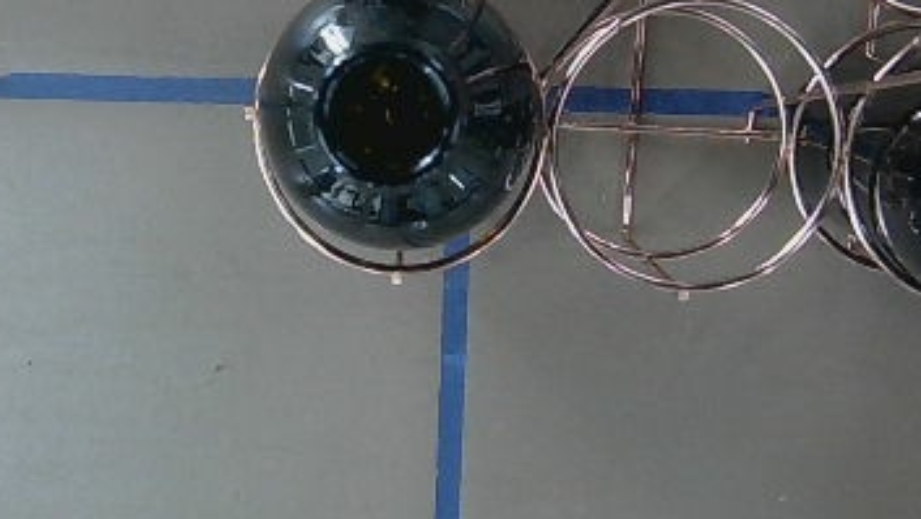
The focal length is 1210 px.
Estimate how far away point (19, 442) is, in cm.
48.2
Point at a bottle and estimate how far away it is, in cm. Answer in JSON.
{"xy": [395, 100], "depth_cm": 20.9}
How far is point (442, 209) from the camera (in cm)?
29.7
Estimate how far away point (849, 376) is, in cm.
47.7
